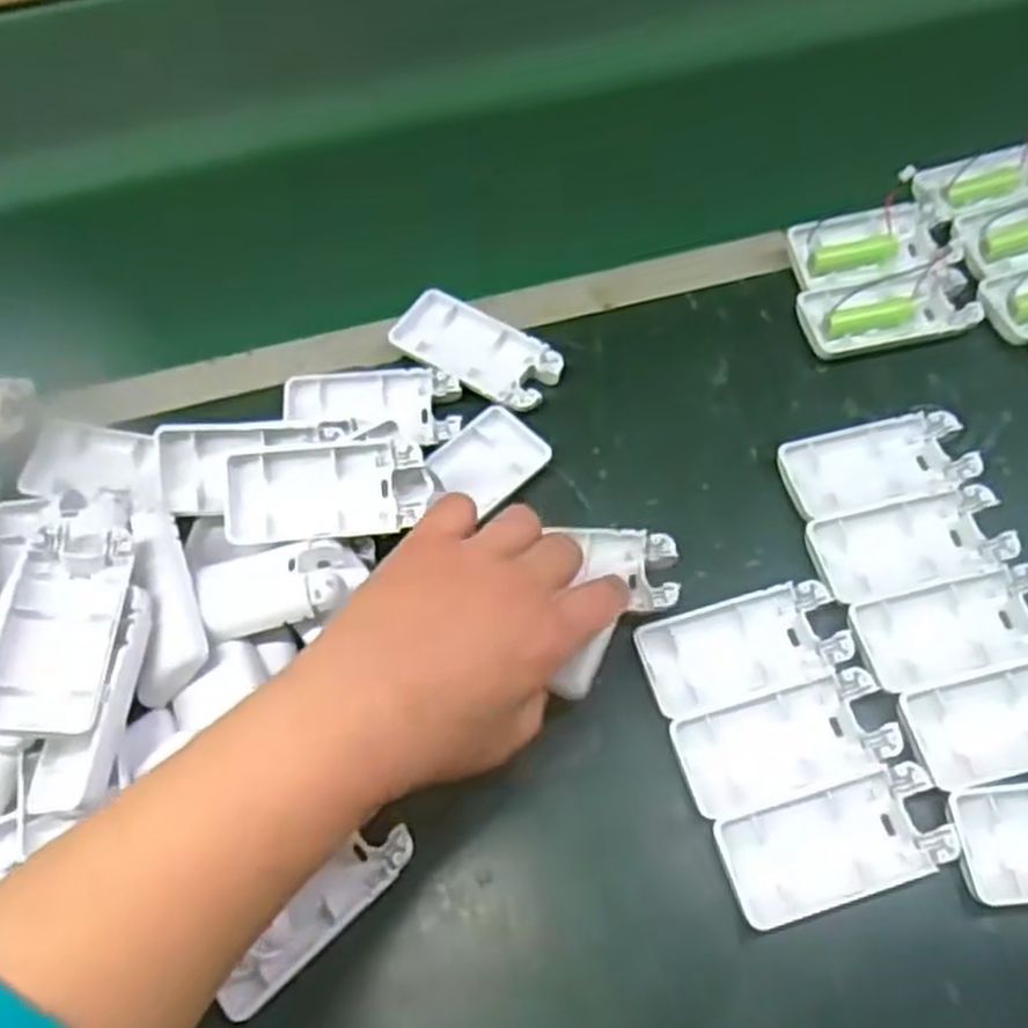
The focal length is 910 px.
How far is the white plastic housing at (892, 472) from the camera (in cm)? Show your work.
Edges: (791, 498), (978, 453)
Actual span ≈ 10.0 cm
Apparent span = √((978 − 791)² + (498 − 453)²) = 192 px
Depth = focal length × actual span / apparent span = 910 × 10.0 / 192 = 47.4 cm
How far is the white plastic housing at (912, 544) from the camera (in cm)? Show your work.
Edges: (820, 576), (1014, 532)
Actual span ≈ 9.7 cm
Apparent span = √((1014 − 820)² + (576 − 532)²) = 199 px
Depth = focal length × actual span / apparent span = 910 × 9.7 / 199 = 44.4 cm
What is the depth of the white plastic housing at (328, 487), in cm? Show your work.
Edges: (225, 499), (433, 483)
Actual span ≈ 10.0 cm
Apparent span = √((433 − 225)² + (499 − 483)²) = 209 px
Depth = focal length × actual span / apparent span = 910 × 10.0 / 209 = 43.5 cm
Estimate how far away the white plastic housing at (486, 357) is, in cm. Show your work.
Edges: (406, 310), (555, 385)
Actual span ≈ 9.4 cm
Apparent span = √((555 − 406)² + (385 − 310)²) = 167 px
Depth = focal length × actual span / apparent span = 910 × 9.4 / 167 = 51.2 cm
